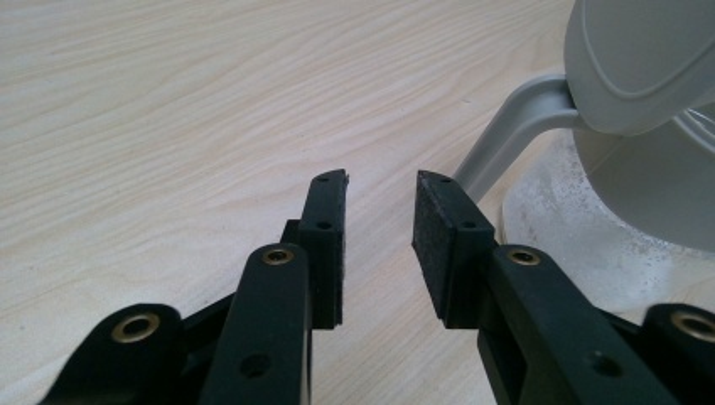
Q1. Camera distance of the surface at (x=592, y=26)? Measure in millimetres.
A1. Looks like 117 millimetres.

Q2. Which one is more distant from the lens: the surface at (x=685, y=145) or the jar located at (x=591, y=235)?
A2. I think the jar located at (x=591, y=235).

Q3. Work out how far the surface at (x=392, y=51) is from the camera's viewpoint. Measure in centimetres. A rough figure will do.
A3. Roughly 29 centimetres.

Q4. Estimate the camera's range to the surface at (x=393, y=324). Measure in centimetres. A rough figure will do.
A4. Estimated at 16 centimetres.

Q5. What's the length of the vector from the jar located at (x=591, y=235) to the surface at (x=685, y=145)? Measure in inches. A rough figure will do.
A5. It's about 2 inches.

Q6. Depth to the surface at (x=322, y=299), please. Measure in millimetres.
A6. 86 millimetres, roughly.

